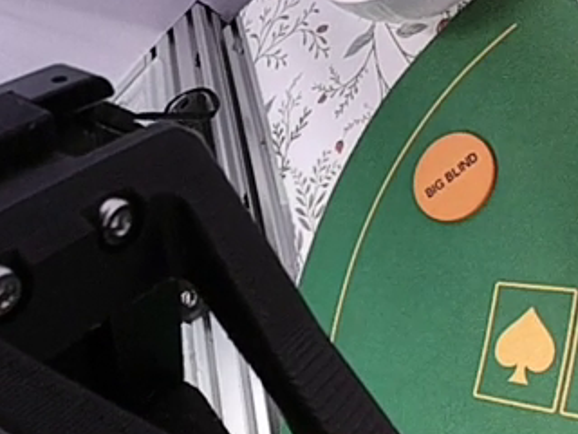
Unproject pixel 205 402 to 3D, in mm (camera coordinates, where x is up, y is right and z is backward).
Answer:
(-46, -20, -146)

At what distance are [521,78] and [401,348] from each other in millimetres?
155

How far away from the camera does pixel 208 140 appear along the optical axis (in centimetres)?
48.1

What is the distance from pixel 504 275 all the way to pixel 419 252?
0.171 ft

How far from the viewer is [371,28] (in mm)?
407

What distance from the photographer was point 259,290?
8.5 centimetres

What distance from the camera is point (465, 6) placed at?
352 mm

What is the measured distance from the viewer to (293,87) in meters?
0.444

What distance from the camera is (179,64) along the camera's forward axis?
0.569m

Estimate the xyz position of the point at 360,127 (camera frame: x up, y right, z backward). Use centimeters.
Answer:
(5.6, 4.6, -38.7)

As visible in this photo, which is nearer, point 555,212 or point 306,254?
point 555,212

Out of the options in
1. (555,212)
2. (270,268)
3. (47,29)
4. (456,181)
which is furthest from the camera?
(47,29)

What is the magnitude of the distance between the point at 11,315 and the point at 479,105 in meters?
0.298

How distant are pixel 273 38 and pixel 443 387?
0.306 m

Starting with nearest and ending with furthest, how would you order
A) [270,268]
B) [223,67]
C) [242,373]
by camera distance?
[270,268] < [242,373] < [223,67]

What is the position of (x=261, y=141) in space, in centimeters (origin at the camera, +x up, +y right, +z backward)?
(5.5, -2.0, -45.1)

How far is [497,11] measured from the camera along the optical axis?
0.334 meters

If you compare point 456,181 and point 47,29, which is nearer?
point 456,181

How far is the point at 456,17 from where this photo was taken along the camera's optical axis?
0.354 metres

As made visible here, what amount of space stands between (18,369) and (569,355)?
247 millimetres

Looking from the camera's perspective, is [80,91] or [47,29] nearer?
[80,91]

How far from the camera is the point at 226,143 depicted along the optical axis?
1.538ft

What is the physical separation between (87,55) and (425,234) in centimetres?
44.8
